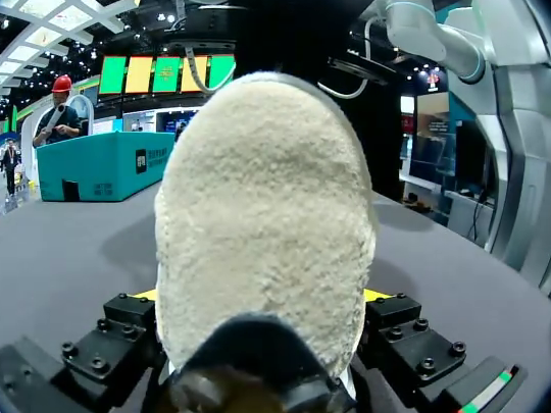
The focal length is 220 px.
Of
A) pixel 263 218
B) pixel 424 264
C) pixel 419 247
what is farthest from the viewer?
pixel 419 247

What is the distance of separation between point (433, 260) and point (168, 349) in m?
0.265

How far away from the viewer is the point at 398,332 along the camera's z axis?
0.178ft

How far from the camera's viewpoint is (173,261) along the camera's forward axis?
0.167ft

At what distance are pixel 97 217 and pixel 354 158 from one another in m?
0.375

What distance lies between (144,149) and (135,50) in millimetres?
5918

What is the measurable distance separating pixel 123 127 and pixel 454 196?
5.731 metres

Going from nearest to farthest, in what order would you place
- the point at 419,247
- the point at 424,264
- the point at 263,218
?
the point at 263,218, the point at 424,264, the point at 419,247

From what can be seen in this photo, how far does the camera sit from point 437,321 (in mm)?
111

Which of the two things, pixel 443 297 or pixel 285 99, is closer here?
pixel 285 99

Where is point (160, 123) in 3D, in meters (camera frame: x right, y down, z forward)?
(-2.696, -1.959, 4.316)

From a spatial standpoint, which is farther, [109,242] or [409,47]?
[409,47]

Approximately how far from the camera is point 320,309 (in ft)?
0.165

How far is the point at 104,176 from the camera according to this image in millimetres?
326

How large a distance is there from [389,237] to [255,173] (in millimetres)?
272

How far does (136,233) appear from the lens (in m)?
0.232

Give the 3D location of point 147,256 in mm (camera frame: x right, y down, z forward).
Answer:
(-128, 50, 186)

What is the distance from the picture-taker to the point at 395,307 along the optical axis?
0.216 ft

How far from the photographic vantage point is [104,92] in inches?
139.90

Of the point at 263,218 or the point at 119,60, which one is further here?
the point at 119,60

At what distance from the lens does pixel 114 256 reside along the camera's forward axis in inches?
6.85

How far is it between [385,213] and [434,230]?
0.336 ft

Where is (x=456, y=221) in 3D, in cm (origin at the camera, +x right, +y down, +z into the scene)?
(97.8, 7.9, 85.8)
